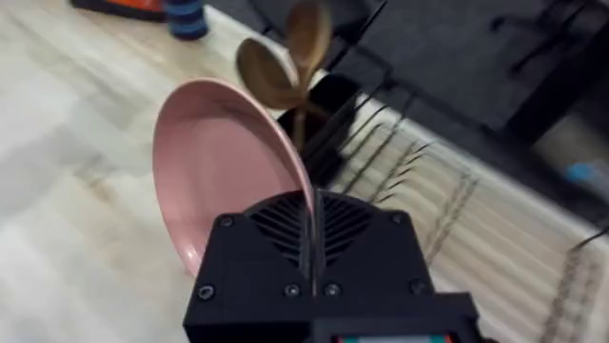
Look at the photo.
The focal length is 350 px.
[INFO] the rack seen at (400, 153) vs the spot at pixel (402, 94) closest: the rack seen at (400, 153)
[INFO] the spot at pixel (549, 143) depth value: 5 ft
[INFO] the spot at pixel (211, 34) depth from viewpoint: 2 ft
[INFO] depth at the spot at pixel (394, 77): 7 ft
